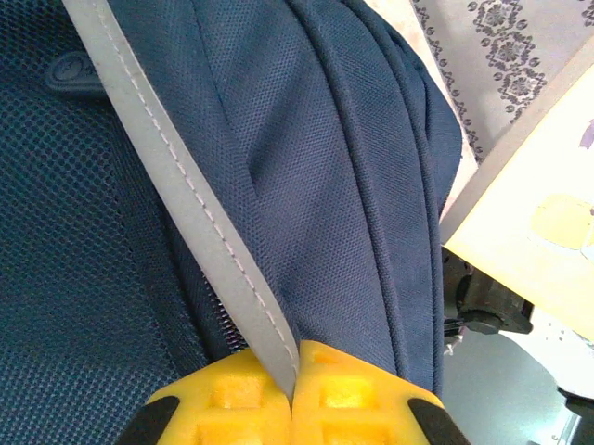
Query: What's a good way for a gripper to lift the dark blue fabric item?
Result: Pinch the grey strip firmly and lift slowly.
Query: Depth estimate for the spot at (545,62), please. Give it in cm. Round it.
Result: 55 cm
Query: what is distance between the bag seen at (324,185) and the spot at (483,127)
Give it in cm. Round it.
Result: 68 cm
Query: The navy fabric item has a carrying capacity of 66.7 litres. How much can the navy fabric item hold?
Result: It can hold 66.7 litres.
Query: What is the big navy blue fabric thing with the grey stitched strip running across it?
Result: It looks like a navy blue bag, probably a backpack.
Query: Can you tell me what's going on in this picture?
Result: A close-up shows yellow gripper fingers at a grey strip on a dark blue fabric bag, with a patterned grey surface, a pale yellow flat item and some black hardware off to the right.
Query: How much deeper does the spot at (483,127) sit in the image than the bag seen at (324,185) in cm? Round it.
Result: 57 cm
